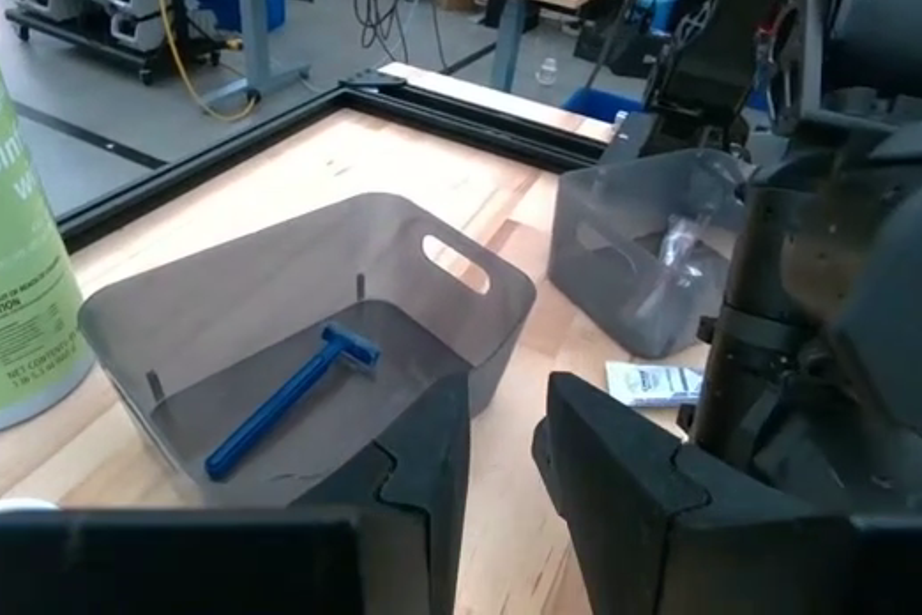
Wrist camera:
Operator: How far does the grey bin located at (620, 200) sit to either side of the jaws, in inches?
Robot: The left-right offset of the grey bin located at (620, 200) with respect to the end effector is 4.9 in right.
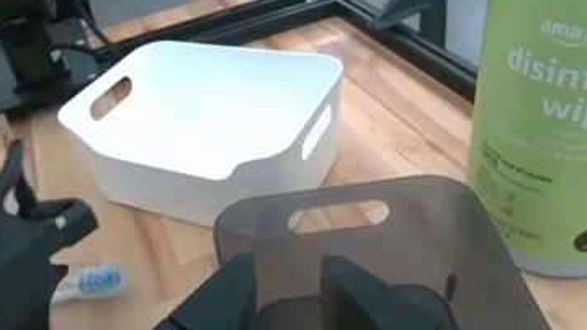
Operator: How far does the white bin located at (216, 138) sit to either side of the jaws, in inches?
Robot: The left-right offset of the white bin located at (216, 138) with respect to the end effector is 1.6 in left.
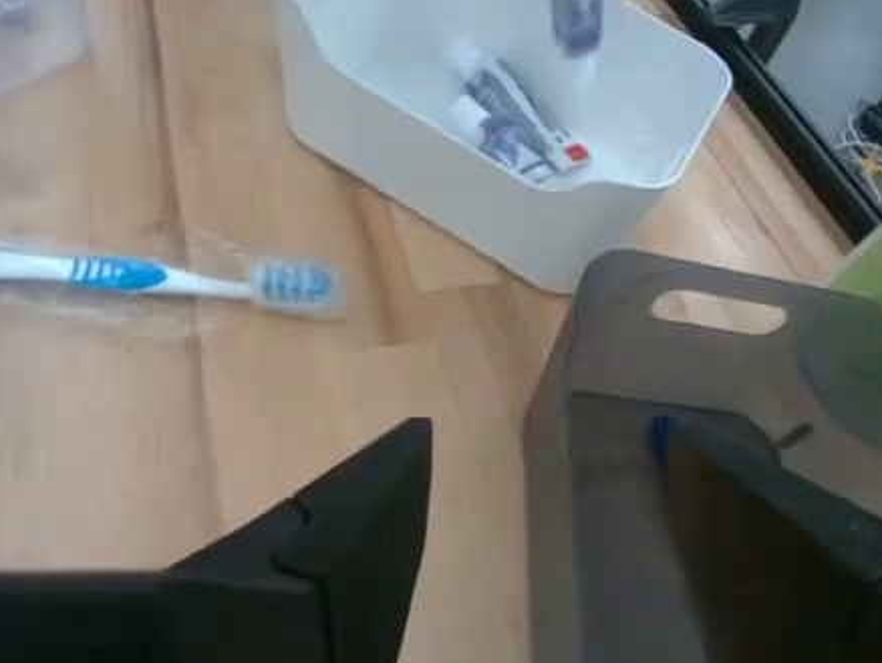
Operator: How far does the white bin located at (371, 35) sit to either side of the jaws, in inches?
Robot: The left-right offset of the white bin located at (371, 35) with respect to the end effector is 3.3 in left.
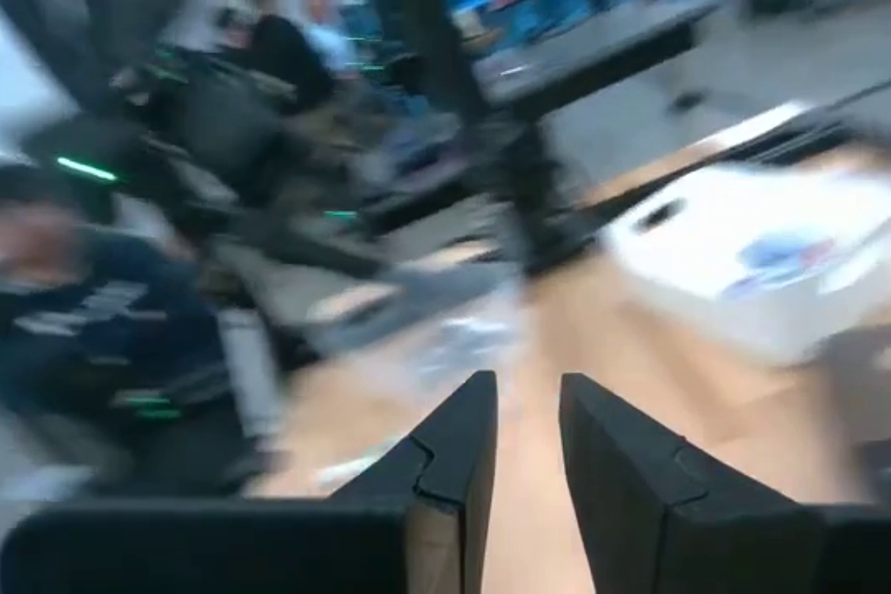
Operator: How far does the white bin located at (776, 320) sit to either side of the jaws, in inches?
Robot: The left-right offset of the white bin located at (776, 320) with respect to the end effector is 7.2 in right.
